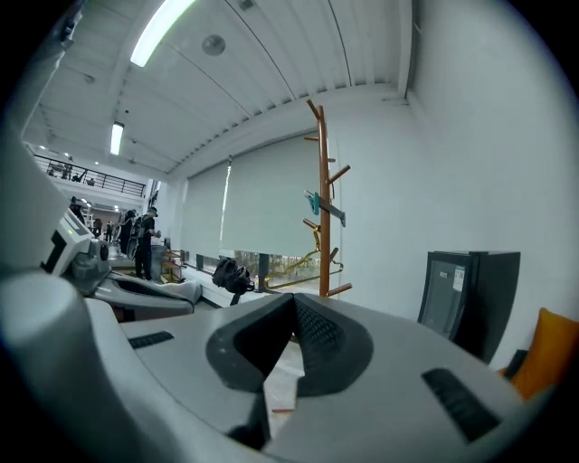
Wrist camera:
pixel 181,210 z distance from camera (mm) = 2991
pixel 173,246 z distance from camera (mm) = 2736
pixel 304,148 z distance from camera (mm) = 1661
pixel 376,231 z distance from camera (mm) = 1034
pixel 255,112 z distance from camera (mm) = 1681
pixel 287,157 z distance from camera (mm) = 1759
